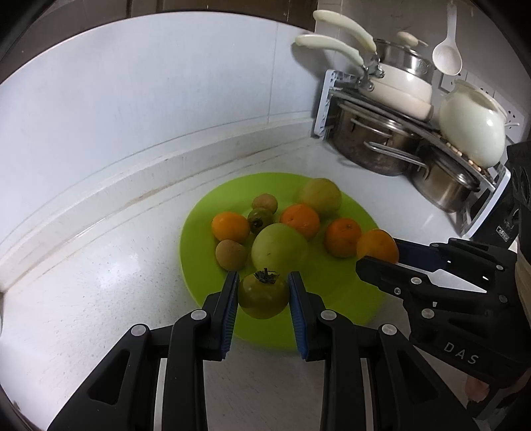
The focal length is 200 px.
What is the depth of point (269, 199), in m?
0.226
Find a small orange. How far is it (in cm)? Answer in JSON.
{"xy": [299, 216], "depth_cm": 19.6}
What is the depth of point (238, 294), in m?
0.108
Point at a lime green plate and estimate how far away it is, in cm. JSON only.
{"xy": [331, 277], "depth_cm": 18.9}
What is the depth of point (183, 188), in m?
0.275
